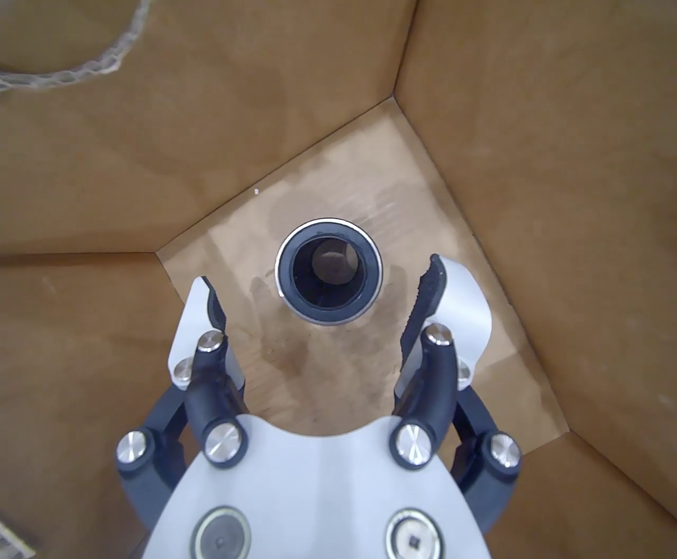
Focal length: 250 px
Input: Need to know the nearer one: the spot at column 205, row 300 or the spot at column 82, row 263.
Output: spot at column 205, row 300
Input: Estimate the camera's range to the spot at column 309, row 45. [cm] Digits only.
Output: 9.6
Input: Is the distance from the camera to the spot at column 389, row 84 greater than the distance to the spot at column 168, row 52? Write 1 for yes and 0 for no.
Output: 1
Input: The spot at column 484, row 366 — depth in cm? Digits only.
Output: 18.1
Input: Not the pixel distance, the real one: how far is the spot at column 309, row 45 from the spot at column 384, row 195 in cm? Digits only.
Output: 10.2
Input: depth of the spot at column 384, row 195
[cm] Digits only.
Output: 17.9
